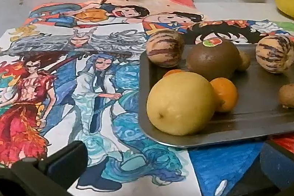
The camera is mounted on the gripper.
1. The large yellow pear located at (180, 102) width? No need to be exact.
Somewhere near 56 mm.
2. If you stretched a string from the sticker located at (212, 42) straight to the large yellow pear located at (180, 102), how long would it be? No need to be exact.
That's roughly 120 mm.
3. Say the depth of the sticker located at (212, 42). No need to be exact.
The sticker located at (212, 42) sits about 304 mm away.
